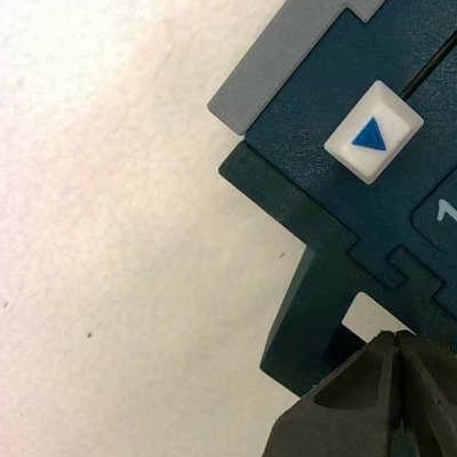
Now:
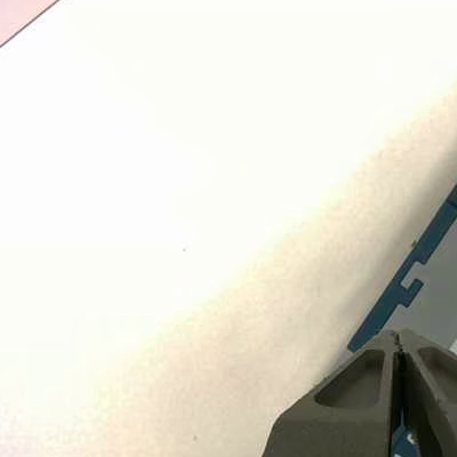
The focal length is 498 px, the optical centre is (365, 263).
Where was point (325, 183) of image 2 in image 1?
out of view
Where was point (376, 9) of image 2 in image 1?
out of view
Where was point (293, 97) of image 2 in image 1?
out of view
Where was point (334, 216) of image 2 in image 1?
out of view
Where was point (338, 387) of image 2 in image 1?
on the gripper
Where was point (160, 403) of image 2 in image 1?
out of view
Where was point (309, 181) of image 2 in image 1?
out of view
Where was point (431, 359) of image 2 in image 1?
on the gripper
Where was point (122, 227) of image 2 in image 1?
out of view
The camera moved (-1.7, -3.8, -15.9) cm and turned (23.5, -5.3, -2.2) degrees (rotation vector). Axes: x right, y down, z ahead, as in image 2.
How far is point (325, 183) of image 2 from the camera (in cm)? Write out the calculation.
In image 1: out of view, so can't triangulate
Depth by eye ≈ 37.6 cm
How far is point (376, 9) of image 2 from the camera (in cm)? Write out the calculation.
In image 1: out of view, so can't triangulate
Depth by eye ≈ 37.9 cm
